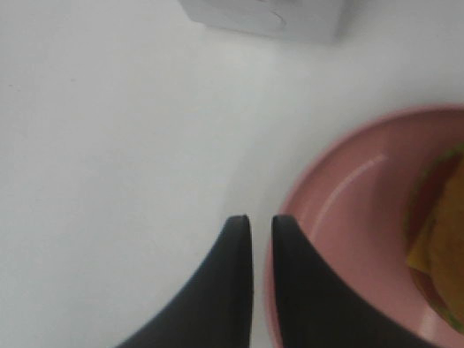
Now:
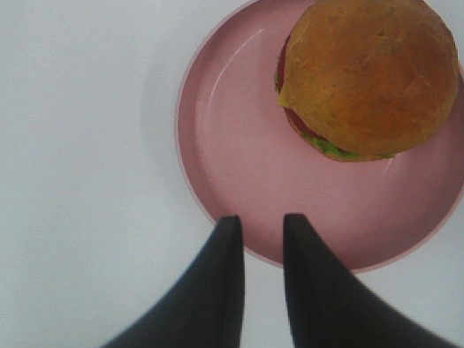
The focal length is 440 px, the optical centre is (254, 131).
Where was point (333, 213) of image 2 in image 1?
out of view
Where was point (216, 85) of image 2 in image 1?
[319, 204]
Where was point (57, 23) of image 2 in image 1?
[140, 95]
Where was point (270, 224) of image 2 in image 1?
out of view
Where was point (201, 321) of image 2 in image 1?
on the gripper
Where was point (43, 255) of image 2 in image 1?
out of view
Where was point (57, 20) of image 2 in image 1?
[140, 91]
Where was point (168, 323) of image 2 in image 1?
on the gripper
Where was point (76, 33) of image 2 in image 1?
[161, 110]
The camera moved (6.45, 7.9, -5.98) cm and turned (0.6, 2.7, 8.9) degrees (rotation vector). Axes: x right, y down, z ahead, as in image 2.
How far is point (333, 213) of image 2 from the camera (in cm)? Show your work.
In image 1: out of view, so can't triangulate
Estimated depth ~ 32.3 cm
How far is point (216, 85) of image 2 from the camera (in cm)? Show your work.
In image 1: (319, 204)
Lens distortion: small
Without the rotation = (319, 204) rotated by (-0.6, -2.7, -8.9) degrees = (309, 199)
Parallax in y = 199 - 85 = 114 px
Pixels from centre = 199 - 131 = 68 px
Depth = (focal length * move down - pixels from centre * move ahead) / parallax = (440 * 7.9 - 68 * (-5.98)) / 114 = (3476 - (-406.64)) / 114 = 3882.64 / 114 = 34.1 cm
